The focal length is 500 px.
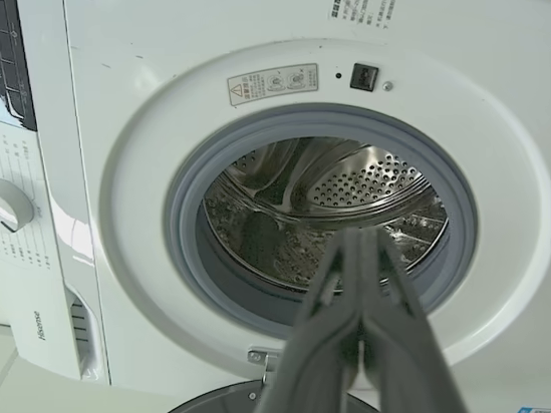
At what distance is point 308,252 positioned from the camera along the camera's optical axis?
903 millimetres

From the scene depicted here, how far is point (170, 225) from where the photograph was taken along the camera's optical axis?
55.2 cm

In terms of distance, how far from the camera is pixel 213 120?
473 mm

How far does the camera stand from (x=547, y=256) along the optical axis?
50.1cm

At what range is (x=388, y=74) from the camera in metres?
0.424

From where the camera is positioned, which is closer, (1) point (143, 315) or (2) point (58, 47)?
(2) point (58, 47)

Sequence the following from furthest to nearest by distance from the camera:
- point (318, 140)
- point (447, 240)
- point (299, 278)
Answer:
point (318, 140), point (299, 278), point (447, 240)

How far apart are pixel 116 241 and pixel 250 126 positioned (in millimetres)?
207

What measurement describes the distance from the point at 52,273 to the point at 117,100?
24.8cm

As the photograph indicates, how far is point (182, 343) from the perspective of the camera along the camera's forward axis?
2.161ft

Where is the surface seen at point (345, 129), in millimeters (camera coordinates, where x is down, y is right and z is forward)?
(-72, 65, 462)

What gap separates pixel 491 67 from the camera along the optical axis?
1.277ft

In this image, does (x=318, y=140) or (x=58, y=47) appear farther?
(x=318, y=140)

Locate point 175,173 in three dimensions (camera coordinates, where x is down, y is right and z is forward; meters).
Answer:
(-0.032, -0.098, 0.511)

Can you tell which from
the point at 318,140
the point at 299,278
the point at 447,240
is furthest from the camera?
the point at 318,140

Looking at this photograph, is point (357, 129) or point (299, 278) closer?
point (357, 129)

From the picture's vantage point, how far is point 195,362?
0.673 metres

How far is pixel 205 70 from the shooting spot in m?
0.440

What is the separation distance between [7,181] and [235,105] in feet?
0.806

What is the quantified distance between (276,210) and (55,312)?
1.465 ft

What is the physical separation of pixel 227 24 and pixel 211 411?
1.493 feet

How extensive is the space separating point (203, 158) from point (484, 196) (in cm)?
28.4

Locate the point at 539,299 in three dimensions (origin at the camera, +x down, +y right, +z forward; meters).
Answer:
(0.108, 0.306, 0.540)
